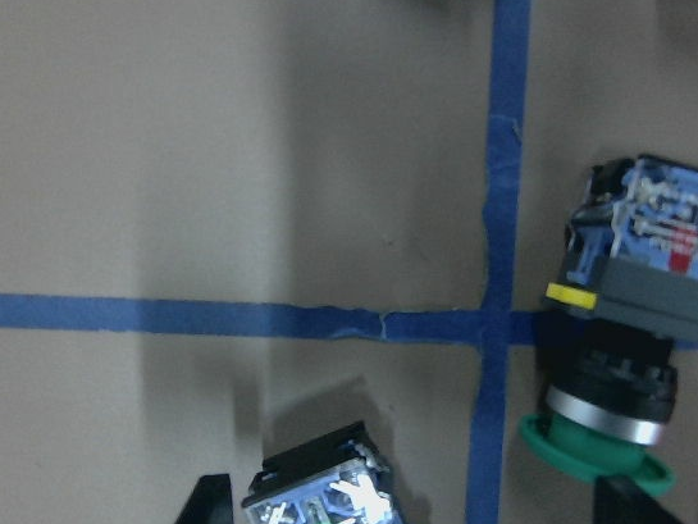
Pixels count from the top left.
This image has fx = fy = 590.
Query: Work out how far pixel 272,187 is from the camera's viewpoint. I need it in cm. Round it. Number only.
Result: 17
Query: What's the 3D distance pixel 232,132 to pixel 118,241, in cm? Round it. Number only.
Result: 4
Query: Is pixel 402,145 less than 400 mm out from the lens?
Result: Yes.
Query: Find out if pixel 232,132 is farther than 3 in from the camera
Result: Yes.
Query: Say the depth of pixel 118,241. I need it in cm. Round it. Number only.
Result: 17
